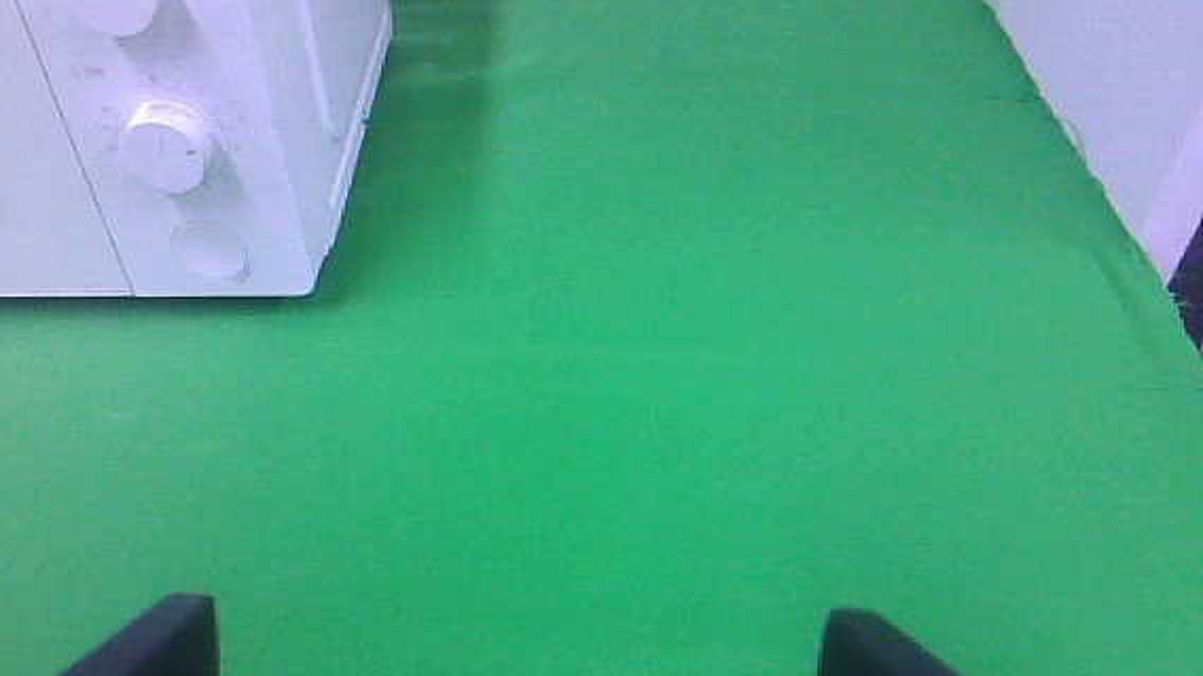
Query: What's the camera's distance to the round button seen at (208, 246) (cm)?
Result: 51.8 cm.
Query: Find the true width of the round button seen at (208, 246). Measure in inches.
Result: 1.4 in.
